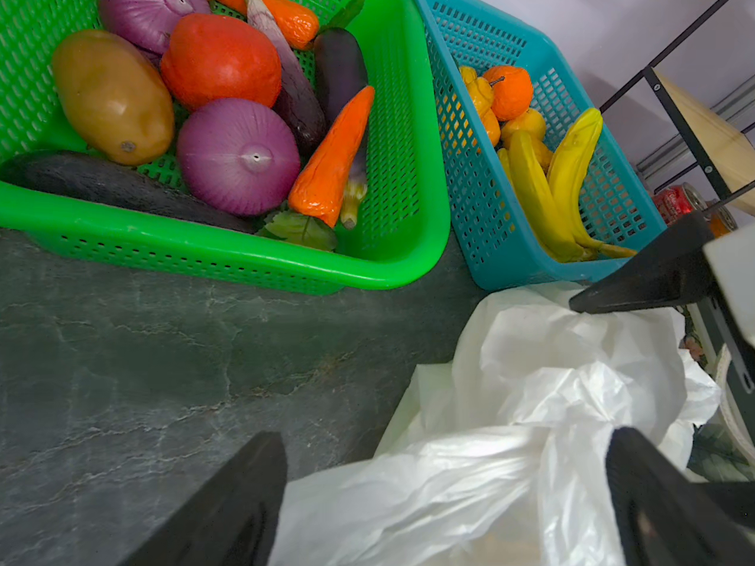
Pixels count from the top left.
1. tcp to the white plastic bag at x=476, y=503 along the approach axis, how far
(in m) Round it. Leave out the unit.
0.03
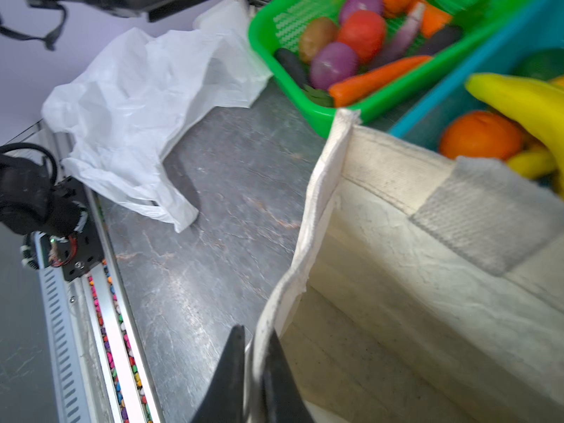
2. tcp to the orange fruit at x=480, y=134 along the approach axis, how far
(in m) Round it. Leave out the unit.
0.22
